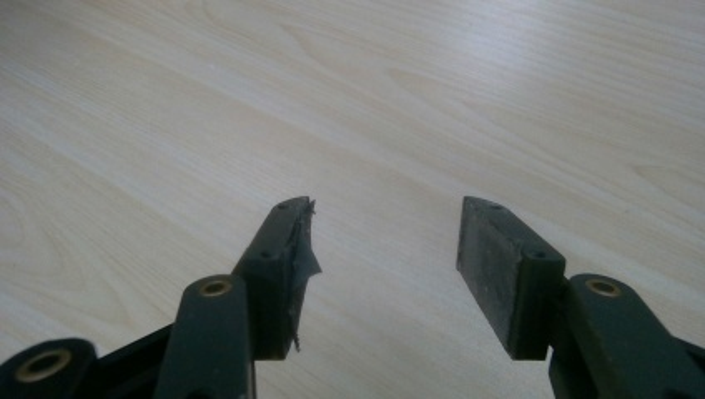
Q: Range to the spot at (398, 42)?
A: 24.4cm.
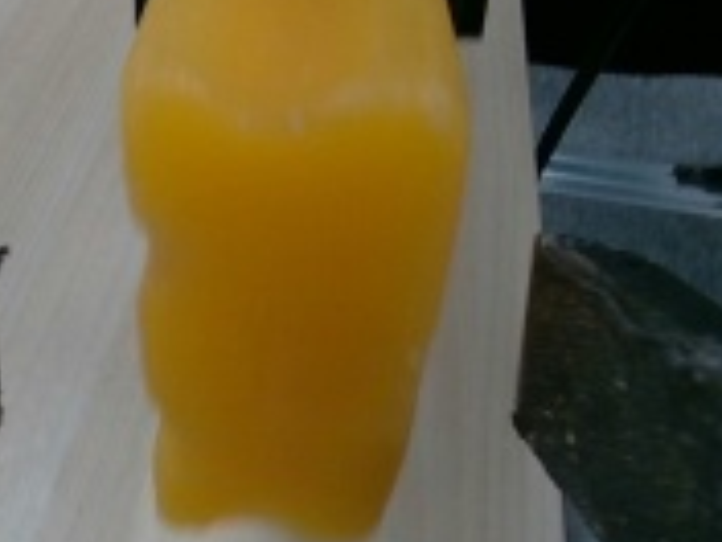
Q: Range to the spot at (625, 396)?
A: 8.6cm.
